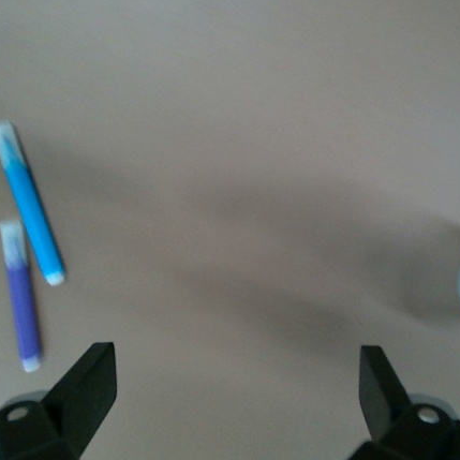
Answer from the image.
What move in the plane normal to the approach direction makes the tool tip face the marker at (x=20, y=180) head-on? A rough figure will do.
18 cm left, then 6 cm up.
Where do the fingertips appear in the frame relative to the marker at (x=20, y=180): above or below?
Below.
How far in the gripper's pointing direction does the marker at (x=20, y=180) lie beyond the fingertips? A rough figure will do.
17 cm.
